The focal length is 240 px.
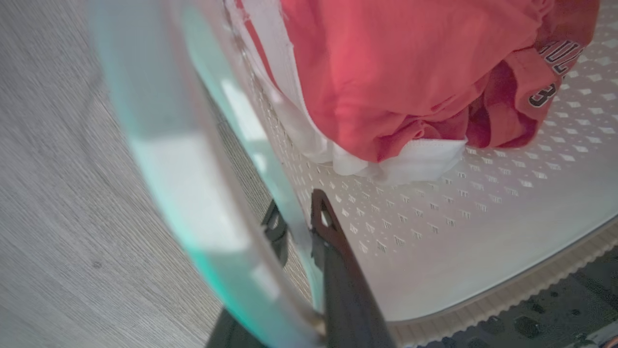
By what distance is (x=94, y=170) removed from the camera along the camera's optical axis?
0.712 feet

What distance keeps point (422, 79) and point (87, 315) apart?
0.450m

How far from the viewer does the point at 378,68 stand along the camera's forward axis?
4.71 inches

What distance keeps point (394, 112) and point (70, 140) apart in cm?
27.3

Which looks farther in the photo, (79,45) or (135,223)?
(135,223)

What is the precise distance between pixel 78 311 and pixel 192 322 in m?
0.141

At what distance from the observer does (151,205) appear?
24.1 centimetres

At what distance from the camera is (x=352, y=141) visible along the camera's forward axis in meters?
0.145

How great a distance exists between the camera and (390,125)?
0.144 m

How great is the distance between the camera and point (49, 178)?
212 millimetres

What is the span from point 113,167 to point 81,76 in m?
0.083

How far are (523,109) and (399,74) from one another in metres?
0.113

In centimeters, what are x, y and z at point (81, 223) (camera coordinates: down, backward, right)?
(5.8, -23.5, -23.5)

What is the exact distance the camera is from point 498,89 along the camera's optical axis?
0.163 m

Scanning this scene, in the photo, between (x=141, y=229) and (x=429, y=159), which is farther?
(x=141, y=229)

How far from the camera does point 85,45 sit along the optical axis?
7.07 inches

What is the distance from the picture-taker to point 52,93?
18.7 centimetres

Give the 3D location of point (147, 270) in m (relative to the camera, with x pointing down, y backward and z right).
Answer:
(0.121, -0.270, -0.189)

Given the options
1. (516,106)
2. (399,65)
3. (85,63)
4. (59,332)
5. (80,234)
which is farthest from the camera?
(59,332)

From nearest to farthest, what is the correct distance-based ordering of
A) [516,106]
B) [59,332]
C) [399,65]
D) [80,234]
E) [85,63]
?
1. [399,65]
2. [516,106]
3. [85,63]
4. [80,234]
5. [59,332]

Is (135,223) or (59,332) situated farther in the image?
(59,332)

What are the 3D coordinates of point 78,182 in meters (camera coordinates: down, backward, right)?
(0.015, -0.219, -0.221)
